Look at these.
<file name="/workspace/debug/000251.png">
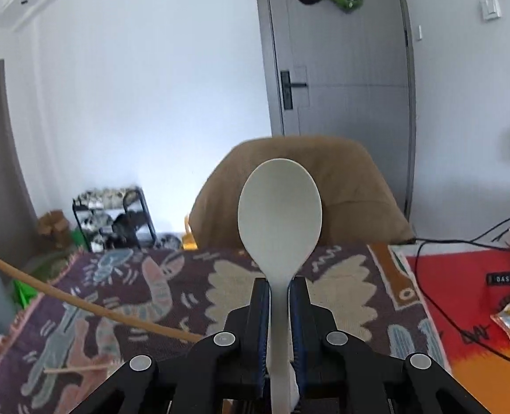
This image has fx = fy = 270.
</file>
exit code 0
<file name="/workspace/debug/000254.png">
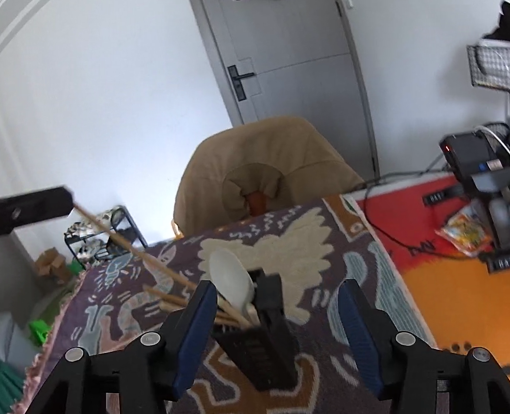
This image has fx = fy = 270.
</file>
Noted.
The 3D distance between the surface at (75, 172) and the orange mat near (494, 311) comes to 95 inches.
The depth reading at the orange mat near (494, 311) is 9 inches.
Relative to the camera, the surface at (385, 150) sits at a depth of 60 inches.
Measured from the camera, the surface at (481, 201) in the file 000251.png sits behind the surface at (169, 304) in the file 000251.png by 14 inches.
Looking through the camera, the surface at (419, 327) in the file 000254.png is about 10 inches away.
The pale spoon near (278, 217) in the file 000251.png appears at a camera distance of 5 inches.
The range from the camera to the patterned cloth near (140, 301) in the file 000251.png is 16 inches.
